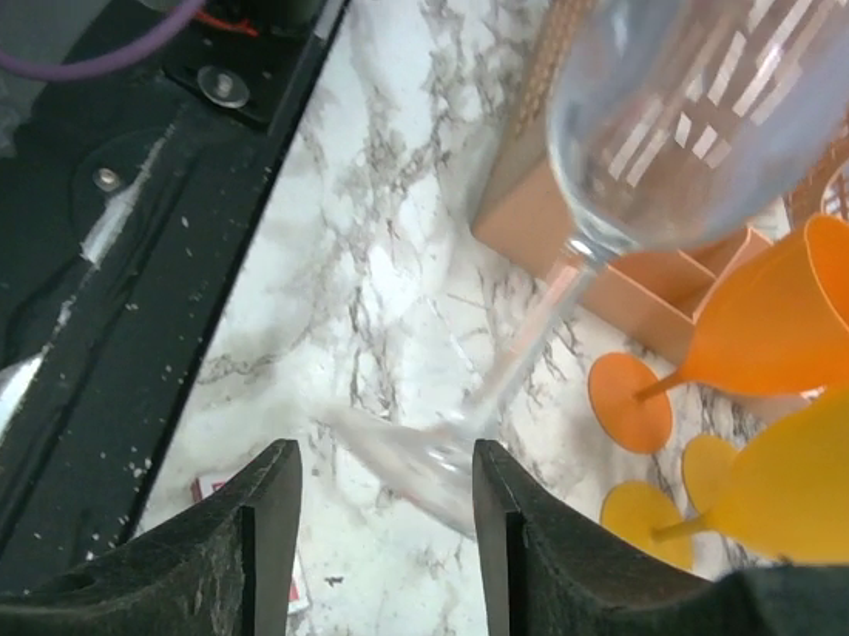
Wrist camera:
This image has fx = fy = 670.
Is the gripper currently to the right of the orange disc @ (x=635, y=419), so that it must move left? Answer in JSON.
Answer:
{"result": false}
After a 80 mm push forward along its pointing axis, is the end effector still shy of the orange disc @ (x=635, y=419)? Answer in JSON.
Answer:
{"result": true}
